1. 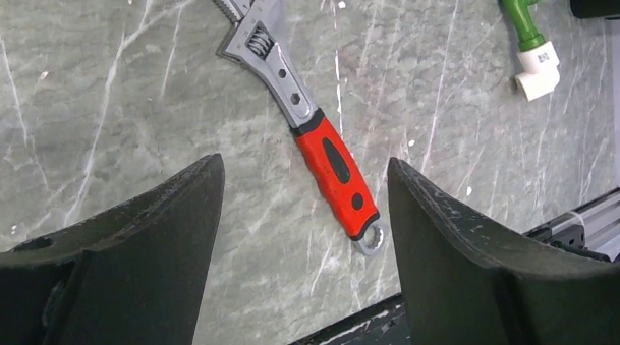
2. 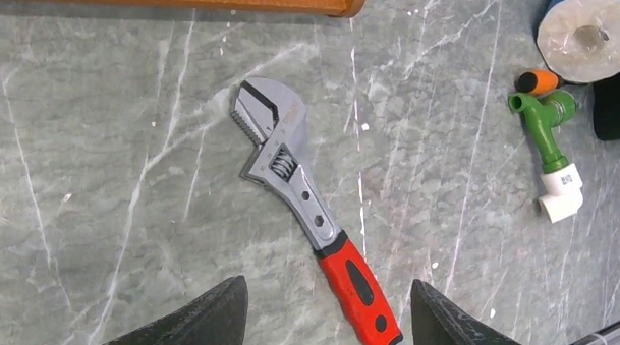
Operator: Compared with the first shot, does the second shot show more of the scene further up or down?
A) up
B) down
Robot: A)
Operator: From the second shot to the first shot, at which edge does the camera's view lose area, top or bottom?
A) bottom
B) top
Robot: B)
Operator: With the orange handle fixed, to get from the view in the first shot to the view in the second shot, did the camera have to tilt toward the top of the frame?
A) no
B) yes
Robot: B)
